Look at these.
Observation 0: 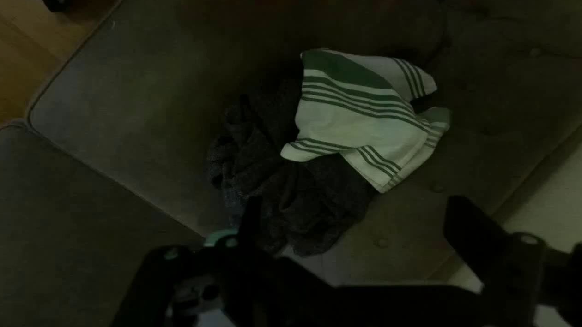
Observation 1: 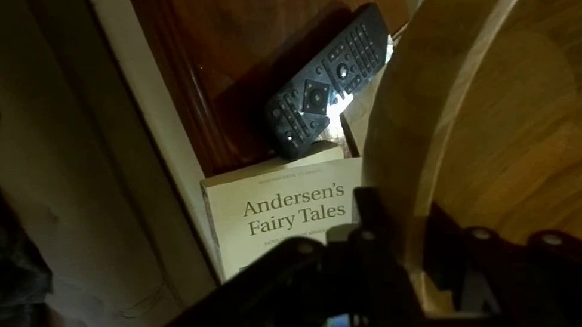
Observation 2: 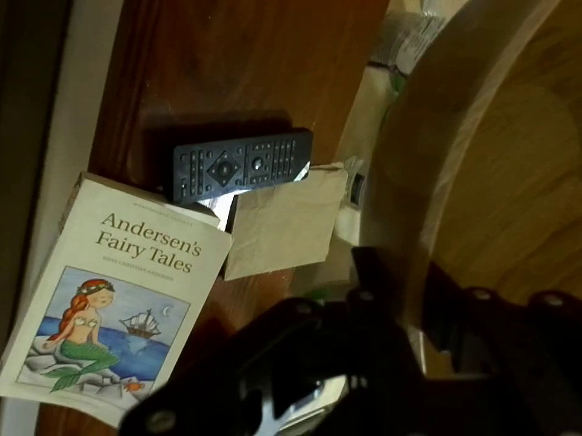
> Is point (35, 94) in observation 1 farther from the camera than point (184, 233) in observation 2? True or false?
True
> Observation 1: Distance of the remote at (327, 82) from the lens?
Approximately 36.8 centimetres
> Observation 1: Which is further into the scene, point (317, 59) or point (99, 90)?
Point (99, 90)
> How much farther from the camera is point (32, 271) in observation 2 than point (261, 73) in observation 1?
38.8 centimetres
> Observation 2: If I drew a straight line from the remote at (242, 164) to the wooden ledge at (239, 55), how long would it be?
Approximately 9.7 centimetres
